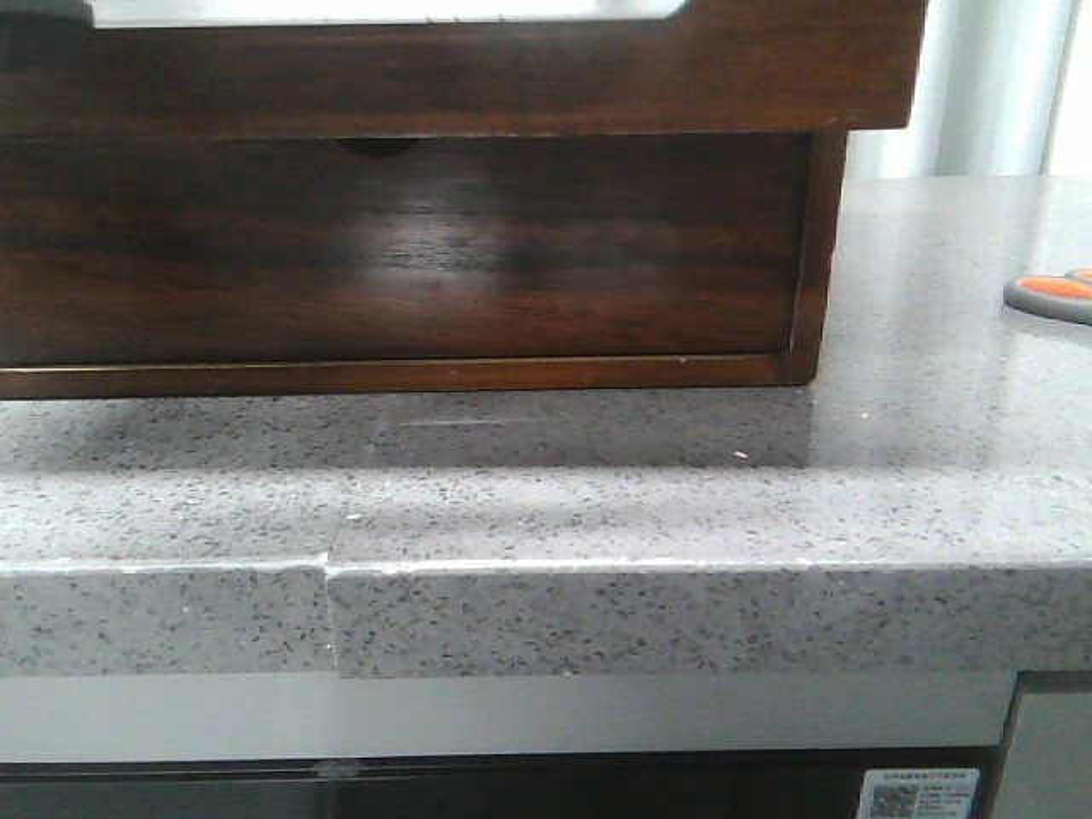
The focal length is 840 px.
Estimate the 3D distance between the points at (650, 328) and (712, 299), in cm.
2.7
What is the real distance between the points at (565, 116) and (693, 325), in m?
0.14
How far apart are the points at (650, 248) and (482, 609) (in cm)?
15.8
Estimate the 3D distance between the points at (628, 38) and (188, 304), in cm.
20.8
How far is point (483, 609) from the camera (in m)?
0.24
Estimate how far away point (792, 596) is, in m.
0.24
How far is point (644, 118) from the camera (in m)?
0.22
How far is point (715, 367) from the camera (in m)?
0.34
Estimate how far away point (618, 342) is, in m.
0.34
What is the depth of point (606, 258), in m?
0.33
